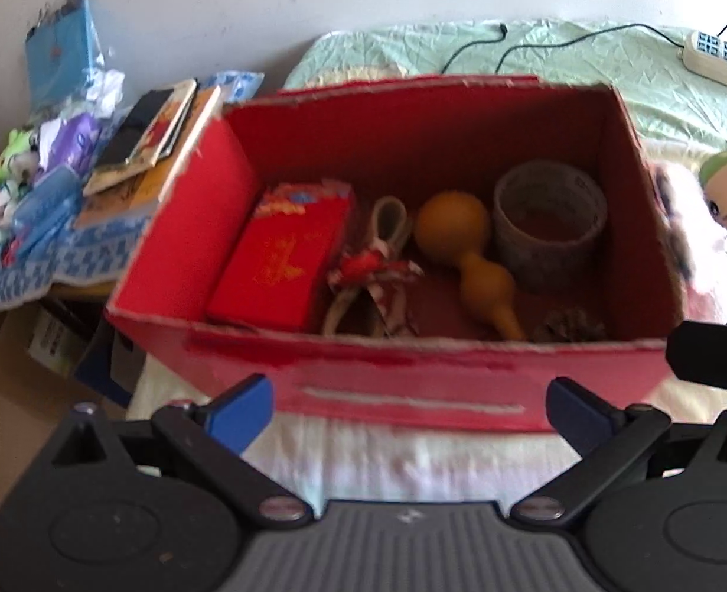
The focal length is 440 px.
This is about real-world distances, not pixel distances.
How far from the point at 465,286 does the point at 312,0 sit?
1.889 feet

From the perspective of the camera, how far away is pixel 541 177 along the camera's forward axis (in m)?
0.312

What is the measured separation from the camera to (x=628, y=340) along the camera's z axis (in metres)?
0.216

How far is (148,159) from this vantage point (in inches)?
20.05

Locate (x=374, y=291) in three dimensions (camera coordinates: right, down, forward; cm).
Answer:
(0.7, -0.3, 29.2)

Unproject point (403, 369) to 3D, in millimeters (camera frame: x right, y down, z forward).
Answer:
(17, 32, 187)

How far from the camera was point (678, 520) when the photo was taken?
47 mm

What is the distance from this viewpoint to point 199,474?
0.074 meters

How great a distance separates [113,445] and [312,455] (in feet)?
0.734

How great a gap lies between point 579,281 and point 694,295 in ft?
0.374

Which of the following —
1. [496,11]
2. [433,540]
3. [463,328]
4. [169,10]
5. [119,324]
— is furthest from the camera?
[169,10]

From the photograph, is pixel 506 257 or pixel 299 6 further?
pixel 299 6

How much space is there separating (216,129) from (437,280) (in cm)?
20.8

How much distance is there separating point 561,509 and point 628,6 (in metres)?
0.728

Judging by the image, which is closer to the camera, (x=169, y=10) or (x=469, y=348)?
(x=469, y=348)

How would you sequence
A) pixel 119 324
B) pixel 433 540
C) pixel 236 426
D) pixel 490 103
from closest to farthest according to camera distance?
1. pixel 433 540
2. pixel 236 426
3. pixel 119 324
4. pixel 490 103

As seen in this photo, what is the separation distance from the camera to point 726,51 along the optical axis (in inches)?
14.74

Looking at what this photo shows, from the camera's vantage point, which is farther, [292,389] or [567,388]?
[292,389]

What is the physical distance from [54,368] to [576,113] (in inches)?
56.80

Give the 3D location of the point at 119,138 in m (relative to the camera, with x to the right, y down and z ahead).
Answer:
(-0.371, -0.226, 0.551)

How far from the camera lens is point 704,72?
15.62 inches

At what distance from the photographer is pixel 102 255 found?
48.8 cm

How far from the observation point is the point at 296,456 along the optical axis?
0.946 ft
